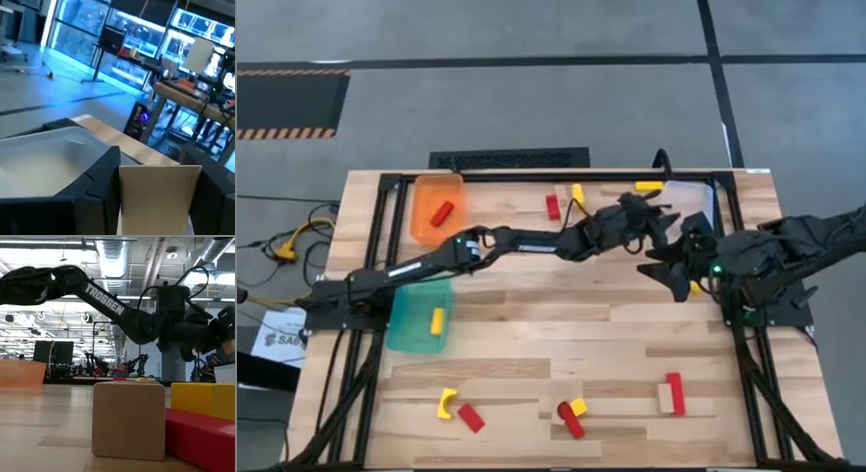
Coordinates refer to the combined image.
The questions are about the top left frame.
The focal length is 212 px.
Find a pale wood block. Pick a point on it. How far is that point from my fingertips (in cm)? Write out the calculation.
Where the fingertips would meet: pixel (148, 156), depth ≈ 11.0 cm
Pale wood block: pixel (158, 199), depth ≈ 8.2 cm
Ahead = object depth - fingertip depth = 8.2 - 11.0 = -2.8 cm
Right of the fingertips ≈ 0.1 cm
Down from the fingertips ≈ 1.2 cm
Straight-line distance = √(ahead² + right² + down²) = √((-2.8)² + 0.1² + 1.2²) = 3.0 cm
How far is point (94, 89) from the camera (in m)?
3.98
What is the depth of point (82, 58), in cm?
494.3
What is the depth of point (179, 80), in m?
1.91
